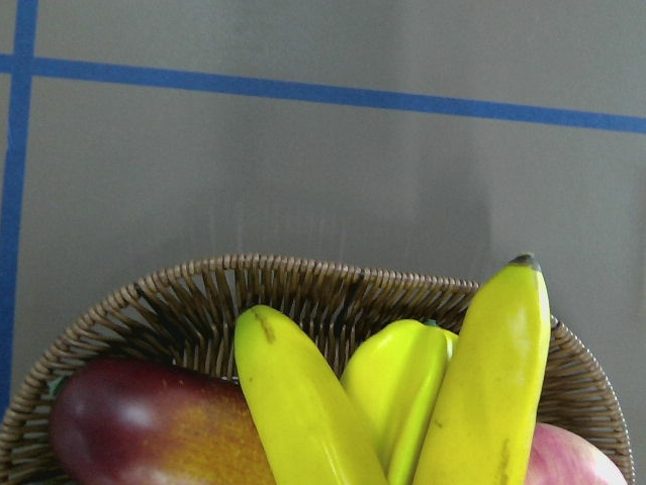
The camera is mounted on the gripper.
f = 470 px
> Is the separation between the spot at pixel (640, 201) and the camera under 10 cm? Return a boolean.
false
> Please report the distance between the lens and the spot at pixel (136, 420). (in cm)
It's about 19.2 cm away.
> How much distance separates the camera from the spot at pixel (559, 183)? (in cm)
About 28.6 cm from the camera.
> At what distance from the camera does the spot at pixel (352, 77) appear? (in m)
I'd estimate 0.267 m.
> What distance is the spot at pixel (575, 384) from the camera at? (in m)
0.250 m.
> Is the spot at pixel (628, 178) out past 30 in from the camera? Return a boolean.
false
